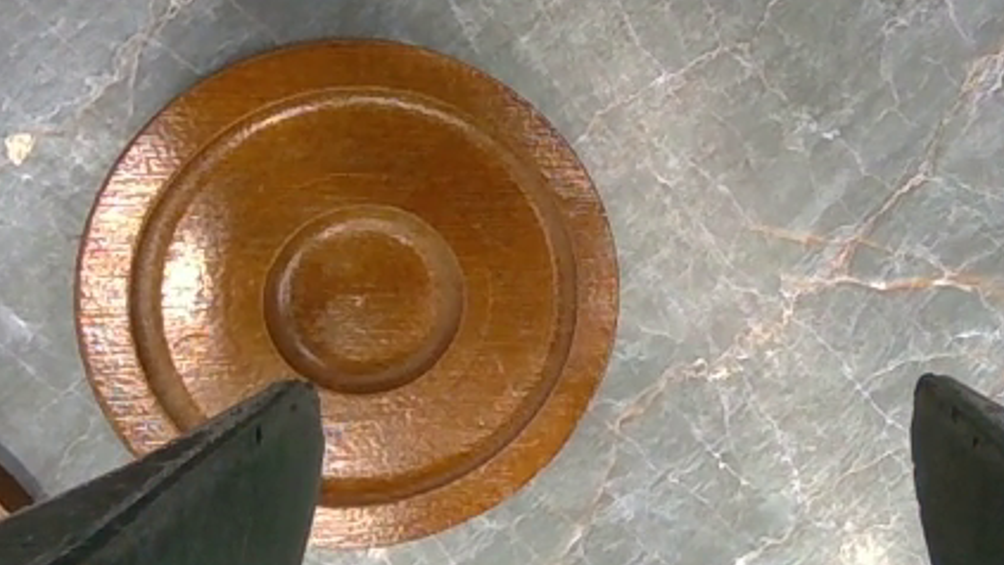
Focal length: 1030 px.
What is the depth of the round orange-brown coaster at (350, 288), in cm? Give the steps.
Physical span ~ 10.7 cm
Opposite edges: (115, 166), (587, 400)
Span in the image = sqrt((587 - 115)**2 + (400 - 166)**2) = 527 px
Depth = focal length * physical span / span in the image = 1030 * 10.7 / 527 = 20.9 cm
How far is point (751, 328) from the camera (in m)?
0.249
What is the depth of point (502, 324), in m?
0.224
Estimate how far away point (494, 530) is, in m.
0.245
